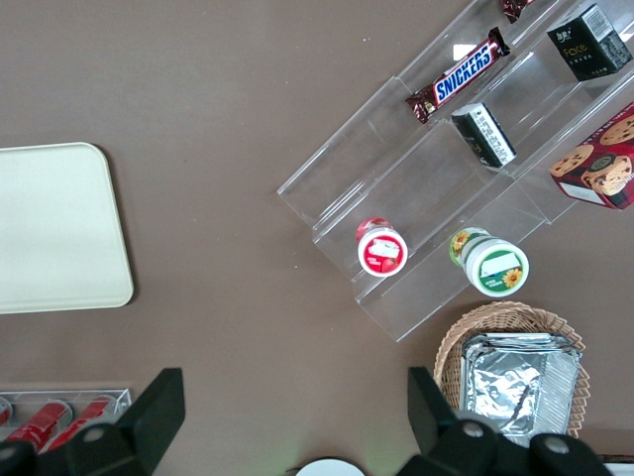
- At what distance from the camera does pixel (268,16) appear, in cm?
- 52.4 cm.
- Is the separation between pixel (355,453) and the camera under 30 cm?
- Nope.
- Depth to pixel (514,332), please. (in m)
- 0.589 m.
